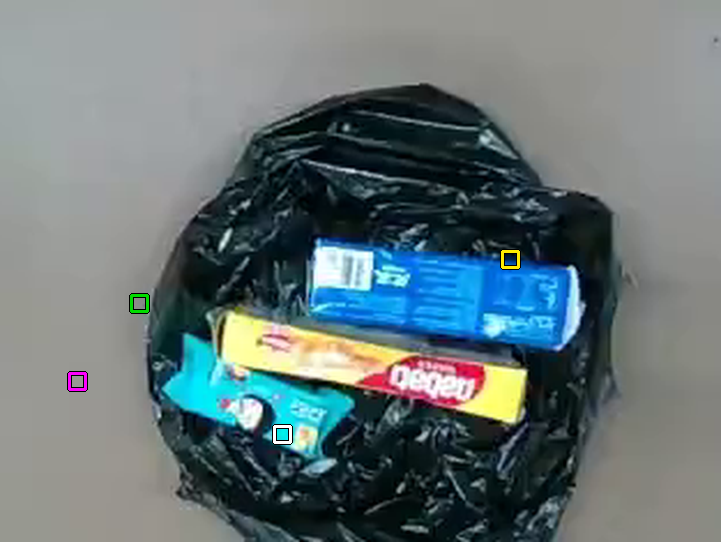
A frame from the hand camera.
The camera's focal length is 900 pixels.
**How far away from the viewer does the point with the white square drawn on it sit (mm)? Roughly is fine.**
649 millimeters

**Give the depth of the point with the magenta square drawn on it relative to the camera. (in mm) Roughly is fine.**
682 millimeters

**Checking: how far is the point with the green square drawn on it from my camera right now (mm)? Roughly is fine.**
674 millimeters

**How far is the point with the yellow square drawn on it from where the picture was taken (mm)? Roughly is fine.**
632 millimeters

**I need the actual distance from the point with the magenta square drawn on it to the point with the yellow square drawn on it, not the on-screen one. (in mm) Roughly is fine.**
339 millimeters

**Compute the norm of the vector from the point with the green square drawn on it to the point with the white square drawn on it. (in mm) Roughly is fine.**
147 millimeters

